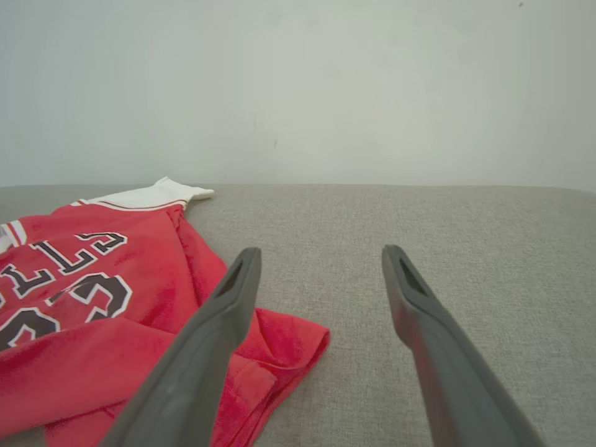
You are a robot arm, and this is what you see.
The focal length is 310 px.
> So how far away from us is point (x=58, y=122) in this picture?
It's about 66.3 cm away.
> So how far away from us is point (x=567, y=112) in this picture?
It's about 43.0 cm away.
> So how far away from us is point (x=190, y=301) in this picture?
It's about 21.9 cm away.
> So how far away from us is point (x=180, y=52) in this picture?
It's about 53.6 cm away.
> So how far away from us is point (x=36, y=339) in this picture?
It's about 19.0 cm away.
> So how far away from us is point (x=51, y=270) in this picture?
It's about 26.6 cm away.
